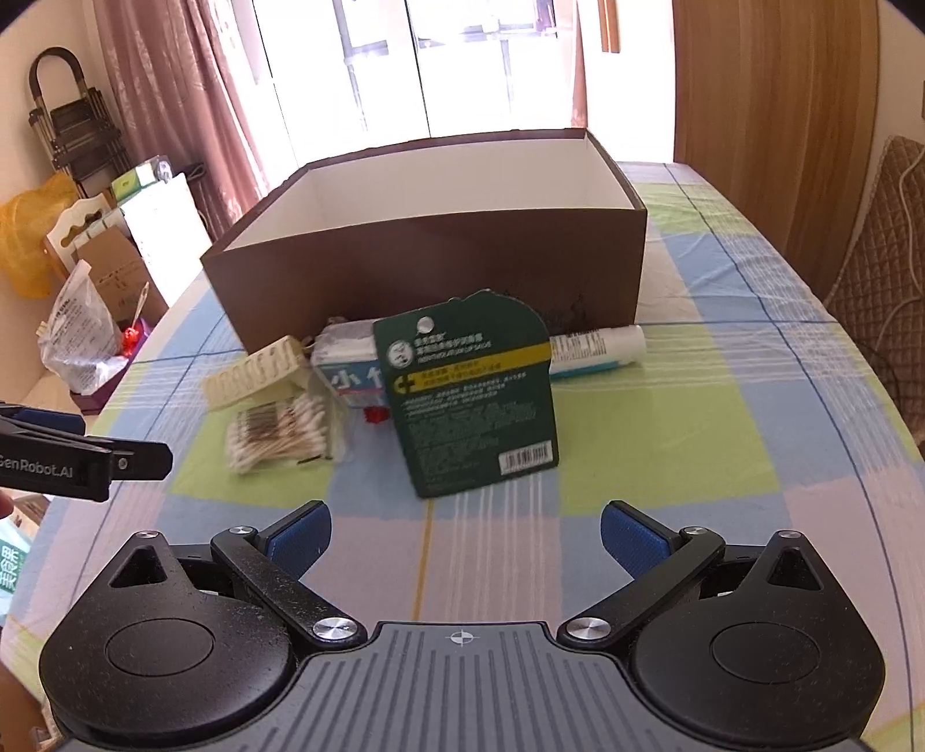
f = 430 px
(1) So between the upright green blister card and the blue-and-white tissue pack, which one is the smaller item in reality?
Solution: the blue-and-white tissue pack
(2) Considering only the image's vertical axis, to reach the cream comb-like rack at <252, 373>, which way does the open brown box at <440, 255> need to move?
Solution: down
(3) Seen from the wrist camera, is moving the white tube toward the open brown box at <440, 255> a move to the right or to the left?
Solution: left
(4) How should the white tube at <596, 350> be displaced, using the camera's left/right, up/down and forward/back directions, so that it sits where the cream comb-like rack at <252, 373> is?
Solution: left: 250 millimeters, down: 15 millimeters and forward: 2 millimeters
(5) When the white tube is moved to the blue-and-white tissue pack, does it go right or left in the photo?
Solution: left
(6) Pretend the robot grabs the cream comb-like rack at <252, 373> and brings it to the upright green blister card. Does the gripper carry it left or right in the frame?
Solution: right
